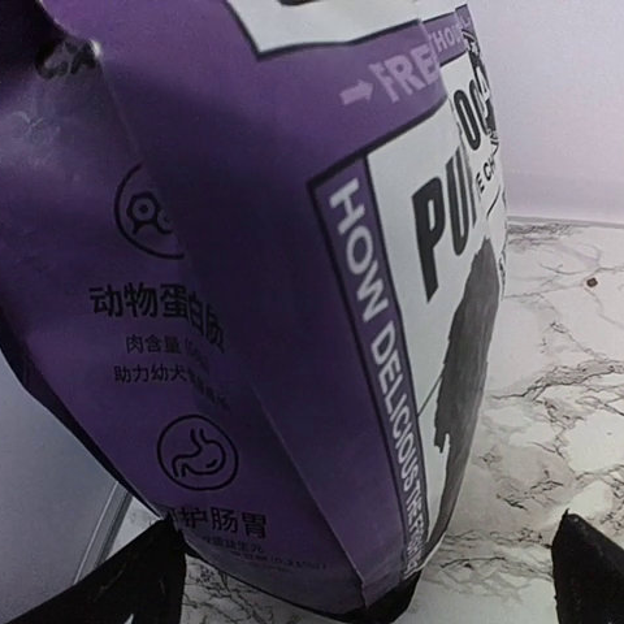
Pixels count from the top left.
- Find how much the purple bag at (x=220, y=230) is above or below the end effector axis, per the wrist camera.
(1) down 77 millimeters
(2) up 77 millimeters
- (2)
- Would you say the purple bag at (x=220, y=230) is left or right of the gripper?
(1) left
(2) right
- (1)
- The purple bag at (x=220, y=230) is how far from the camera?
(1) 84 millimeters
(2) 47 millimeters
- (2)
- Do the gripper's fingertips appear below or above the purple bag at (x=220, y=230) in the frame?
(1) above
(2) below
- (2)
